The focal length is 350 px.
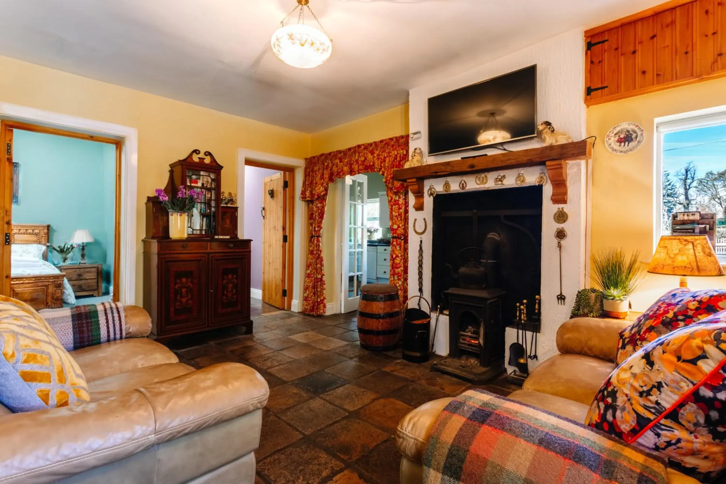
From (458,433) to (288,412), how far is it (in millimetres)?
1604

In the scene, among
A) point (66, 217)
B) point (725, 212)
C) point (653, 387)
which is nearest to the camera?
point (653, 387)

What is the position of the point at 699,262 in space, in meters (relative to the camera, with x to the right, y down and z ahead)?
(1.75, 0.11, 1.80)

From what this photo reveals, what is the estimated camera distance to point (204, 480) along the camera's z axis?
1.04 metres

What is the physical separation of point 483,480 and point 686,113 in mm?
2619

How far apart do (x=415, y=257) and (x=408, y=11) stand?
203 centimetres

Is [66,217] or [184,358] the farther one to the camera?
[66,217]

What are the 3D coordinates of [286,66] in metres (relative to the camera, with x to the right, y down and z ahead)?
(-0.65, -1.50, 2.96)

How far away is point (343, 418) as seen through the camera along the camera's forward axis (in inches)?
81.2

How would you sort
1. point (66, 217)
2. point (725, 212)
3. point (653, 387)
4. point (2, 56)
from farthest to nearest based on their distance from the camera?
point (66, 217) → point (2, 56) → point (725, 212) → point (653, 387)

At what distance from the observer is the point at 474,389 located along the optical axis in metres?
0.98

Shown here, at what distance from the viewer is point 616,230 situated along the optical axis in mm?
2400

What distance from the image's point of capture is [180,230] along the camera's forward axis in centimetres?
346

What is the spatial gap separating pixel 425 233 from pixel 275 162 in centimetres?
243

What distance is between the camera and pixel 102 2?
2.15m

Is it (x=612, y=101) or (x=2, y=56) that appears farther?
(x=2, y=56)

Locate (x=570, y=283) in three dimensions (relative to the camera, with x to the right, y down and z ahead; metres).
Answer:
(1.48, 0.30, 2.46)

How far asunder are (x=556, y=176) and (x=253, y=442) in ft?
7.94

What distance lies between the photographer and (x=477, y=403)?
0.90 metres

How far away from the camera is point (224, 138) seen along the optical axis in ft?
13.7

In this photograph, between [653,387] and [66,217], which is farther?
[66,217]

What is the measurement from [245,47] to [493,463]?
299 cm

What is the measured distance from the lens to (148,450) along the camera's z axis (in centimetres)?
91
